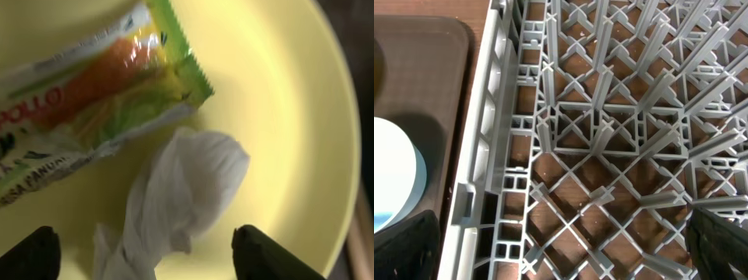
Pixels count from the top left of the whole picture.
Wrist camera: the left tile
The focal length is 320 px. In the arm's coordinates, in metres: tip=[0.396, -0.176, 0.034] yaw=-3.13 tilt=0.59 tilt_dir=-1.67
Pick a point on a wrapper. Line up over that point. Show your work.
Wrapper: pixel (24, 119)
Spot straight below the gripper: (137, 234)
Gap right in the picture ≈ -0.042 m
Gap up in the picture ≈ 0.040 m
Picture right, in the arm's axes = (cos(yaw), sin(yaw)) = (cos(-3.13), sin(-3.13)) = (-1.000, -0.012)
Picture up, in the arm's axes = (-sin(yaw), cos(yaw)) = (0.012, -1.000)
Move = gap right × picture right + gap up × picture up = -0.042 × (-1.000, -0.012) + 0.040 × (0.012, -1.000) = (0.042, -0.039) m
Goal = tip + move = (0.396, -0.176) + (0.042, -0.039) = (0.438, -0.215) m
Length of the move = √(0.042² + (-0.039)²) = 0.057 m
Lined up already (within 0.02 m)? 0.057 ≥ 0.02, so no
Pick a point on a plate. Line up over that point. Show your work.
Plate: pixel (274, 70)
Spot straight below the gripper: (137, 234)
Gap right in the picture ≈ 0.059 m
Gap up in the picture ≈ 0.064 m
Picture right, in the arm's axes = (cos(yaw), sin(yaw)) = (cos(-3.13), sin(-3.13)) = (-1.000, -0.012)
Picture up, in the arm's axes = (-sin(yaw), cos(yaw)) = (0.012, -1.000)
Move = gap right × picture right + gap up × picture up = 0.059 × (-1.000, -0.012) + 0.064 × (0.012, -1.000) = (-0.058, -0.065) m
Goal = tip + move = (0.396, -0.176) + (-0.058, -0.065) = (0.338, -0.241) m
Length of the move = √((-0.058)² + (-0.065)²) = 0.087 m
Lined up already (within 0.02 m)? 0.087 ≥ 0.02, so no
